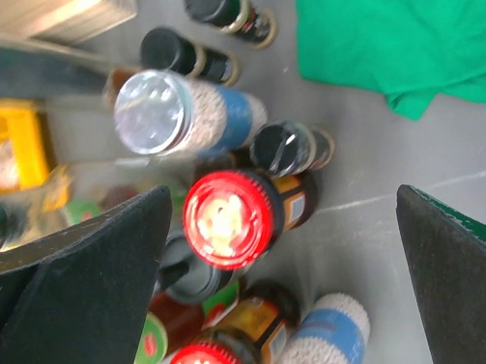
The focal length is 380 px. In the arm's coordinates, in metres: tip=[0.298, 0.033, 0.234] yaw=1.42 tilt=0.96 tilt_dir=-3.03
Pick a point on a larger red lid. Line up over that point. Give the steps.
Larger red lid: at (227, 210)
Spot straight below the gripper: (365, 172)
Error right in the image ≈ -0.072 m
Error up in the image ≈ -0.023 m
Image right, in the arm's axes = (cos(yaw), sin(yaw)) = (cos(1.42), sin(1.42)) = (0.150, 0.989)
Image up, in the arm's axes = (-sin(yaw), cos(yaw)) = (-0.989, 0.150)
Move = error right × image right + error up × image up = -0.072 × (0.150, 0.989) + (-0.023) × (-0.989, 0.150) = (0.012, -0.075) m
Goal = tip + move = (0.298, 0.033) + (0.012, -0.075) = (0.310, -0.042) m
Length of the move = √(0.012² + (-0.075)²) = 0.076 m
Lined up before moving (within 0.02 m)? 0.076 ≥ 0.02, so no
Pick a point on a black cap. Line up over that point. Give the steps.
Black cap: at (212, 3)
Spot straight below the gripper: (365, 172)
Error right in the image ≈ -0.100 m
Error up in the image ≈ 0.130 m
Image right, in the arm's axes = (cos(yaw), sin(yaw)) = (cos(1.42), sin(1.42)) = (0.150, 0.989)
Image up, in the arm's axes = (-sin(yaw), cos(yaw)) = (-0.989, 0.150)
Move = error right × image right + error up × image up = -0.100 × (0.150, 0.989) + 0.130 × (-0.989, 0.150) = (-0.144, -0.079) m
Goal = tip + move = (0.298, 0.033) + (-0.144, -0.079) = (0.154, -0.046) m
Length of the move = √((-0.144)² + (-0.079)²) = 0.164 m
Lined up before moving (within 0.02 m)? 0.164 ≥ 0.02, so no
